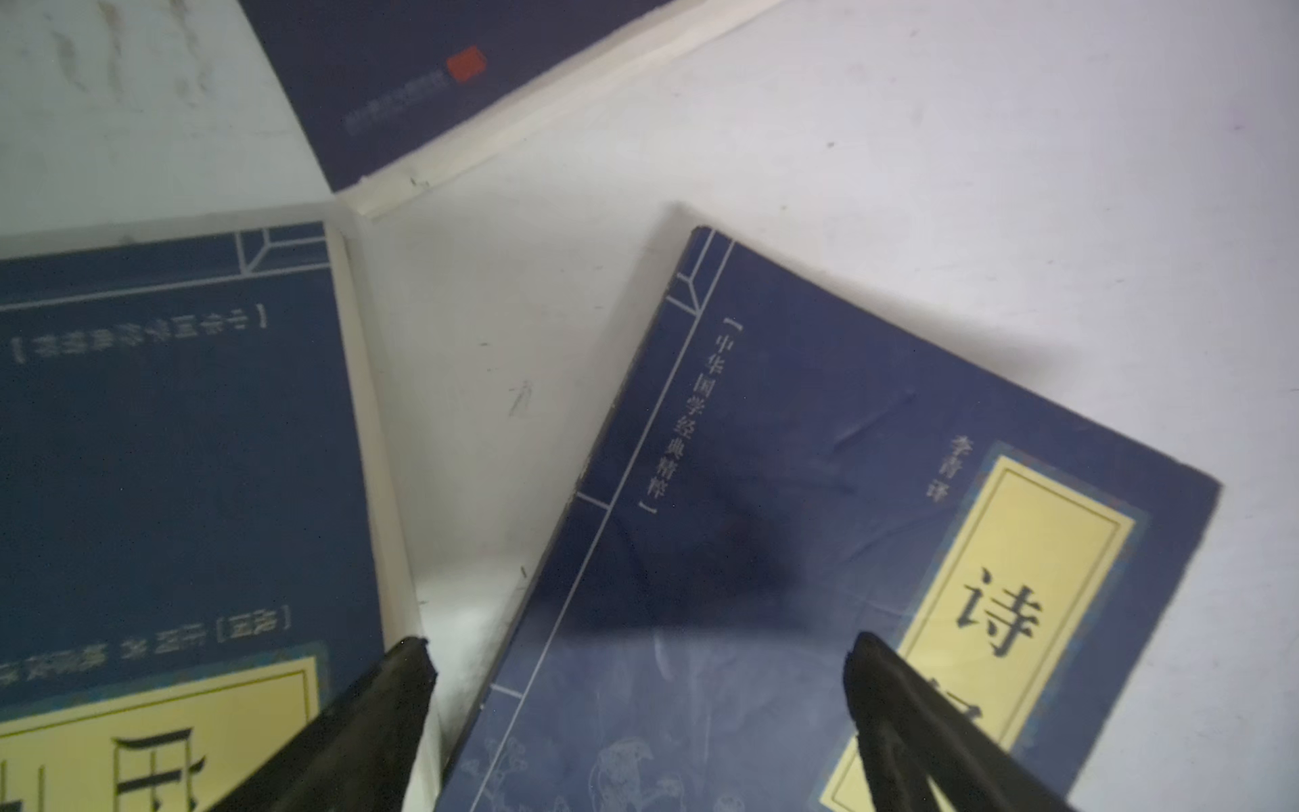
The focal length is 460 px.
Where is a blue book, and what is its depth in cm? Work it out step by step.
Location: (823, 486)
Edges: (565, 514), (1086, 755)
Span in the image = √((1086 - 565)² + (755 - 514)²) = 574 px
Real span ≈ 13.3 cm
Depth = focal length · real span / span in the image = 460 · 13.3 / 574 = 10.7 cm
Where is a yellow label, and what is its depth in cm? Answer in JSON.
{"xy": [1039, 539], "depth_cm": 10.7}
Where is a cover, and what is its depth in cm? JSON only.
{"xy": [385, 72], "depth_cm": 9.4}
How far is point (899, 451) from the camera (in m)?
0.111
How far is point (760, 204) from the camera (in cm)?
12.1
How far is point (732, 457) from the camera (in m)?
0.115
